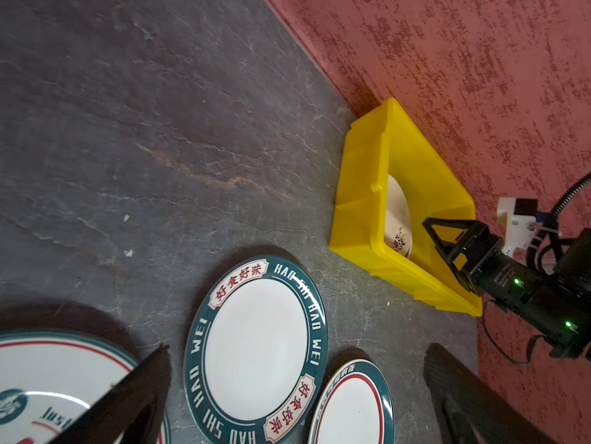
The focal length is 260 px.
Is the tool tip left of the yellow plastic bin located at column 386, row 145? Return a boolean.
True
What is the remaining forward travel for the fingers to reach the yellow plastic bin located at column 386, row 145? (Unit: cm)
~31 centimetres
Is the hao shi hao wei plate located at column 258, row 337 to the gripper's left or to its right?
Left
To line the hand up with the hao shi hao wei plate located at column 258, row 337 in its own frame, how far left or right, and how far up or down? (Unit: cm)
Left by 4 centimetres and down by 16 centimetres
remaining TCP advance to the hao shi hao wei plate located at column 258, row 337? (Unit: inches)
~5 inches
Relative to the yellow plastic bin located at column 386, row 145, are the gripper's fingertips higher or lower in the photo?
Lower
